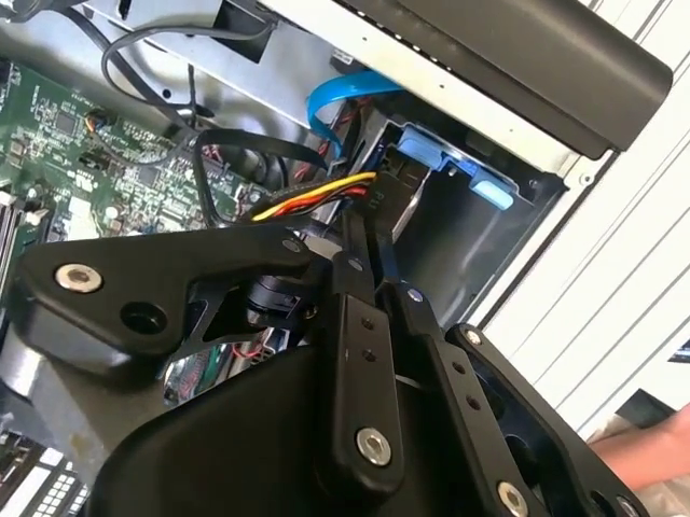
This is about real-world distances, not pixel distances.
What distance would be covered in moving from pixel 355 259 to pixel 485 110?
6.4cm

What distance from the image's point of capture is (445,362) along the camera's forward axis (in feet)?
0.31

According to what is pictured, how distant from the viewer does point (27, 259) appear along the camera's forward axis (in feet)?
0.22

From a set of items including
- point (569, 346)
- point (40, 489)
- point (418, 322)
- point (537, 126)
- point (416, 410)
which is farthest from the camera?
point (40, 489)

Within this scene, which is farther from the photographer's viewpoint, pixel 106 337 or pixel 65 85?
pixel 65 85

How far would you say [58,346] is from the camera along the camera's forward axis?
2.58 inches

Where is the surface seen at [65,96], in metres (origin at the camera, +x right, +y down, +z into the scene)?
(-0.182, -0.105, 0.276)

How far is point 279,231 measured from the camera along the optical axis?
0.12 metres

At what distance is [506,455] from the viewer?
0.07 metres

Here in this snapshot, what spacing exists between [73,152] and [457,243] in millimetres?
261

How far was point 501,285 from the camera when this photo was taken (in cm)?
16.8

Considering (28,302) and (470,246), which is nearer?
(28,302)

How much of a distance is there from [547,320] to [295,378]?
345mm

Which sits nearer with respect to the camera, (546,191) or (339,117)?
(546,191)

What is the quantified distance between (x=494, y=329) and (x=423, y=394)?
305 mm

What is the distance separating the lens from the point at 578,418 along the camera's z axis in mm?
421

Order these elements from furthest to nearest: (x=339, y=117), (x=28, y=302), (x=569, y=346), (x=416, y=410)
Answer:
(x=569, y=346), (x=339, y=117), (x=416, y=410), (x=28, y=302)

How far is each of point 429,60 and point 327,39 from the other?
32 millimetres

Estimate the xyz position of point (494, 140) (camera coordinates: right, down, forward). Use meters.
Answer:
(0.050, -0.038, 0.140)

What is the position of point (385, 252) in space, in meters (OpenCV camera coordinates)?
(0.014, -0.001, 0.147)

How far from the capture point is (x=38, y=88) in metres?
0.27

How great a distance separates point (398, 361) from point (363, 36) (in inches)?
3.76

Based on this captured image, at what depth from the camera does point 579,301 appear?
1.188 ft
